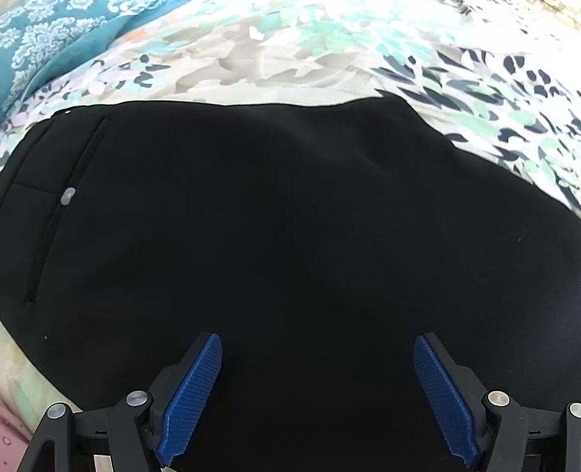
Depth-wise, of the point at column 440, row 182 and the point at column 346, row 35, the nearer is the point at column 440, row 182.
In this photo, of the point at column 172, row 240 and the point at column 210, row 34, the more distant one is the point at column 210, row 34.
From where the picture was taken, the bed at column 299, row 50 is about 0.301 m away.
